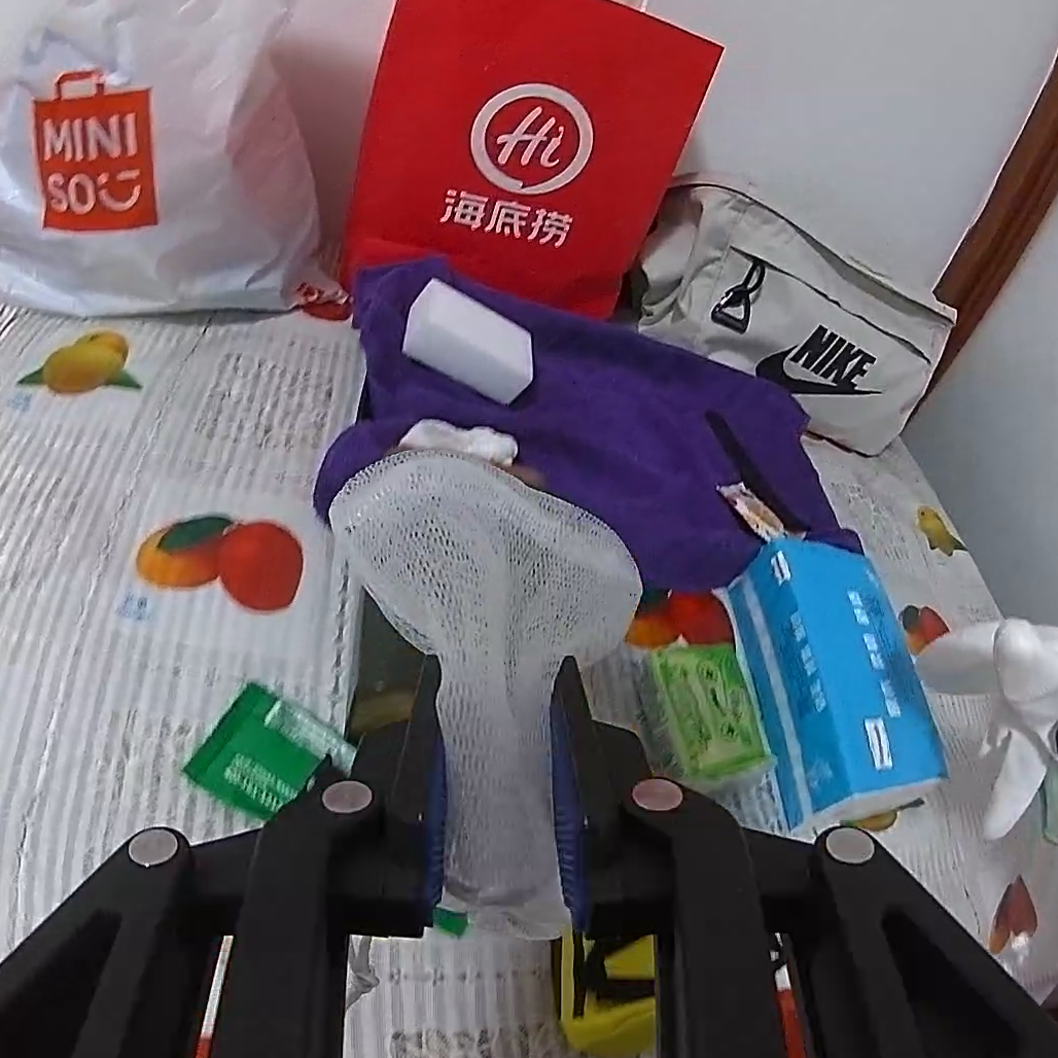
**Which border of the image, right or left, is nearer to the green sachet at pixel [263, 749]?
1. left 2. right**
1

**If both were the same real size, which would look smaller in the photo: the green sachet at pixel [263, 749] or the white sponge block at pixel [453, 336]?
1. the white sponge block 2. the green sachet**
1

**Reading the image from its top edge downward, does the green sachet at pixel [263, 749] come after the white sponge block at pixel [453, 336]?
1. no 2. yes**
2

